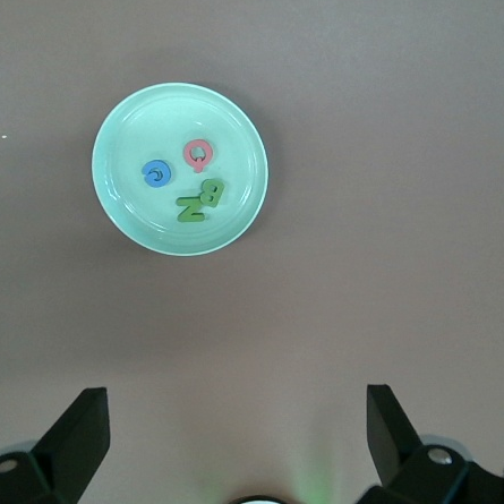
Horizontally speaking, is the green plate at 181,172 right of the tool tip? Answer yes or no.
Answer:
no
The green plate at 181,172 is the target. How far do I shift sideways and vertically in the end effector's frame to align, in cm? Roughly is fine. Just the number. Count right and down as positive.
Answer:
-9, -9
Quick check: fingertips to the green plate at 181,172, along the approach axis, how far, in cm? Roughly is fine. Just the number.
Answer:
37
